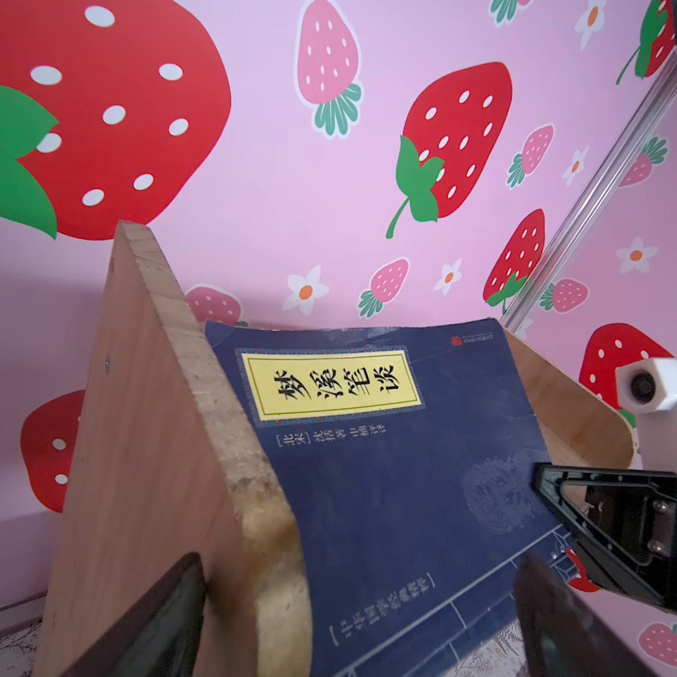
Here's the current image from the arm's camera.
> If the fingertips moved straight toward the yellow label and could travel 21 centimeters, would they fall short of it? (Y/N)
N
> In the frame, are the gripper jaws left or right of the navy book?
Left
